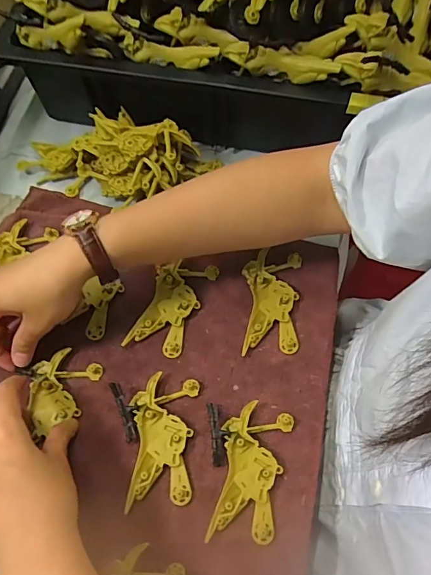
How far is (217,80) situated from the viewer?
0.405 metres

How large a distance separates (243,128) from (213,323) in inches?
8.27

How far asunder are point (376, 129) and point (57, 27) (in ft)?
0.968

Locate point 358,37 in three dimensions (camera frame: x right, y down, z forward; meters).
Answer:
(0.126, -0.218, 0.396)

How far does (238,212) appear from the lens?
33.4 cm

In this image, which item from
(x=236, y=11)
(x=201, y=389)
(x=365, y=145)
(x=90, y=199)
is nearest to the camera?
(x=365, y=145)

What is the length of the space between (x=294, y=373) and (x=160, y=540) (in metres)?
0.168

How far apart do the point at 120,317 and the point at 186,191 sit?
0.464 ft

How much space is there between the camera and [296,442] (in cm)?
33.7

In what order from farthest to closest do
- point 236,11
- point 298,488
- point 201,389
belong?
point 236,11 > point 201,389 > point 298,488

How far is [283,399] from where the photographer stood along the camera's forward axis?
35.6 cm

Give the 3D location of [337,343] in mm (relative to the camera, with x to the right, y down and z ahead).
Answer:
(140, 66, 487)

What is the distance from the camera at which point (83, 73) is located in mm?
429

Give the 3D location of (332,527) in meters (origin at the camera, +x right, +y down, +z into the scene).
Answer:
(0.098, 0.202, 0.344)

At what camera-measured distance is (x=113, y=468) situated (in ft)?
1.068

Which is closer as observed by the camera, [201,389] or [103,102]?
[201,389]

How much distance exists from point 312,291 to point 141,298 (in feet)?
0.526

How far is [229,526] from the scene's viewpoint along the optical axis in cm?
30.9

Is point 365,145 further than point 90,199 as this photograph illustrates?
No

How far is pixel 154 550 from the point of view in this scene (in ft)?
0.988

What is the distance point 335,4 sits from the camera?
1.363 feet

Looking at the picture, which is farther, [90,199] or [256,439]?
[90,199]

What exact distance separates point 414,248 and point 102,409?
10.46 inches
